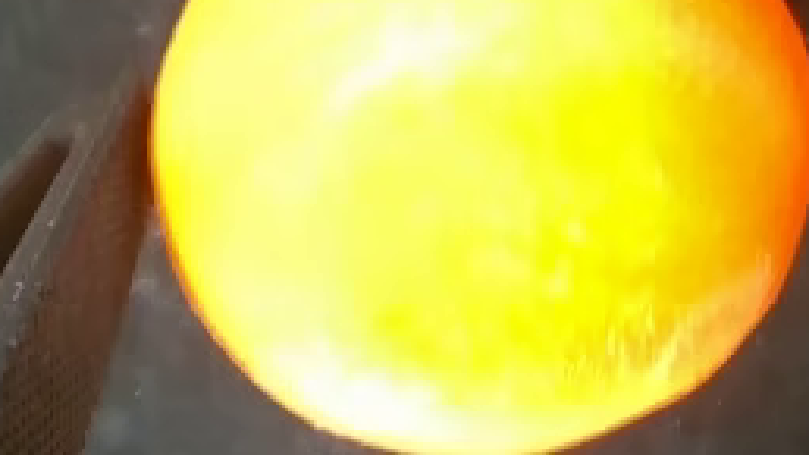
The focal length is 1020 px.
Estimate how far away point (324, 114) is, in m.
0.097
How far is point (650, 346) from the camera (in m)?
0.104
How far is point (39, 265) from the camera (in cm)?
9.7
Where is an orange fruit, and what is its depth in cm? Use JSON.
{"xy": [487, 130], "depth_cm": 9.5}
